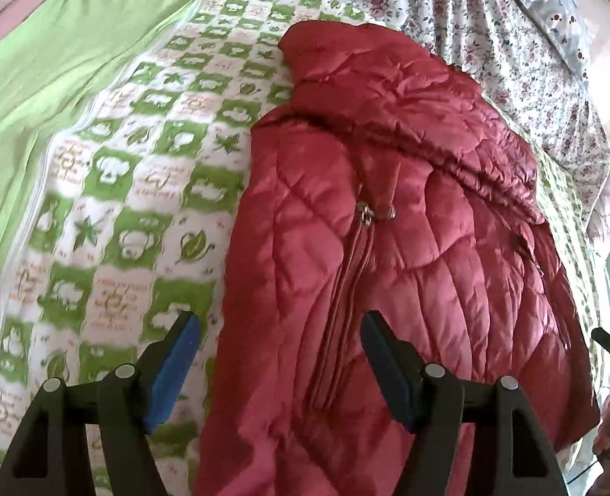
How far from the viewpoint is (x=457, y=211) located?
0.803ft

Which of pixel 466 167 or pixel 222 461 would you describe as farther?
pixel 466 167

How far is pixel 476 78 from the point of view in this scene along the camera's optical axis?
0.461m

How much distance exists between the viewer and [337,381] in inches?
5.57

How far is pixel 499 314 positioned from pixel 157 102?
1.274ft

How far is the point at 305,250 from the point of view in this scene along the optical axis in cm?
16.4

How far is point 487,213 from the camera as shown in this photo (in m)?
0.278

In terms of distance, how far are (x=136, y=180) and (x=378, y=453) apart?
9.31 inches

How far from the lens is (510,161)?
292 millimetres

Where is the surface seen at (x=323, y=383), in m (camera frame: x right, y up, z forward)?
(0.011, -0.073, 0.138)

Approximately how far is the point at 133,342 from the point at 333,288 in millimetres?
125

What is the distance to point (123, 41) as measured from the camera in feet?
0.768

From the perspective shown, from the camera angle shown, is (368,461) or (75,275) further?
(75,275)

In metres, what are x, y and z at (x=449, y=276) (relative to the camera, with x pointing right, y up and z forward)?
(0.119, -0.023, 0.207)

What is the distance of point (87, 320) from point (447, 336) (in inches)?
9.87

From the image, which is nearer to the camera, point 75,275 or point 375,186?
point 75,275

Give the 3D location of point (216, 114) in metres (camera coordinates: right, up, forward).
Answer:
(-0.079, 0.123, 0.226)

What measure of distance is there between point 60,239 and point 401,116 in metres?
0.292

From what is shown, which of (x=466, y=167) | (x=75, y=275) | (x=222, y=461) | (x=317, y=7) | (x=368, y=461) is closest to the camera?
(x=222, y=461)

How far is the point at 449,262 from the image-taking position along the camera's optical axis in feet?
0.698

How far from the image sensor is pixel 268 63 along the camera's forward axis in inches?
11.69

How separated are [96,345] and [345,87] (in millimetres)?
278

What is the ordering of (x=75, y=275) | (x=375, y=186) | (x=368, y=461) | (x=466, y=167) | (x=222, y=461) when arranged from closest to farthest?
(x=222, y=461), (x=368, y=461), (x=75, y=275), (x=375, y=186), (x=466, y=167)
